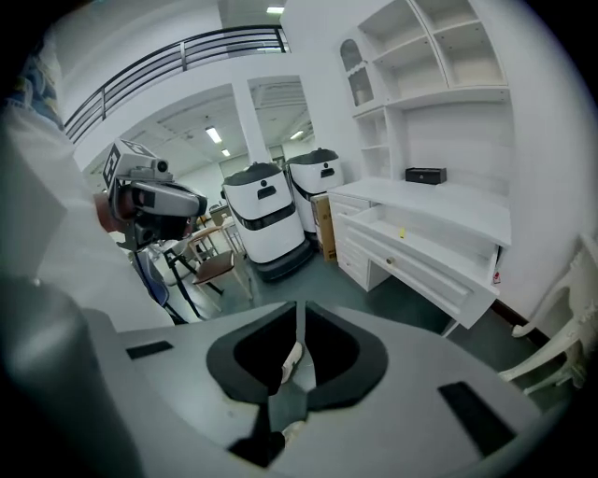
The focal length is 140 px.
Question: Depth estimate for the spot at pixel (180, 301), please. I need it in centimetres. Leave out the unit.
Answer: 129.5

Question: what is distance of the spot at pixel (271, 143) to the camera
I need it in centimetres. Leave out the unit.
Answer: 404.4

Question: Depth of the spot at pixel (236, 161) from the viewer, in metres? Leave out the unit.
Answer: 4.392

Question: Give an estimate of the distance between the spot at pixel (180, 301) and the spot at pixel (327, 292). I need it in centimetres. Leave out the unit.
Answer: 169.7

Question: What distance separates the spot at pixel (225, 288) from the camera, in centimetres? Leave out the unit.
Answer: 138.1

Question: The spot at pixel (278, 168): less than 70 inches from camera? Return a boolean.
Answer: true

